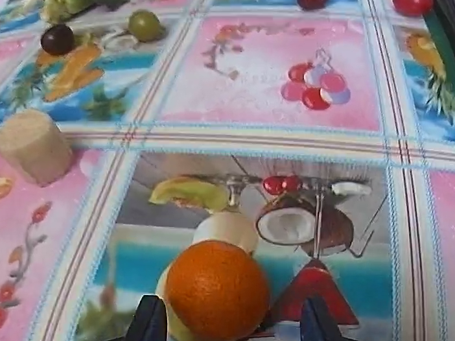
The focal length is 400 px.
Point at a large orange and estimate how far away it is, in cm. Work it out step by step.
Location: (218, 292)
Opposite edges: (183, 323), (252, 258)
Size in pixels = sqrt((252 - 183)^2 + (323 - 258)^2) = 95 px
Actual size ≈ 3.0 cm
Depth = focal length * actual size / size in pixels = 400 * 3.0 / 95 = 12.6 cm
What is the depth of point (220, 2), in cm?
30.7
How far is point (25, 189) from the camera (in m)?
0.199
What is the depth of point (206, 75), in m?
0.240
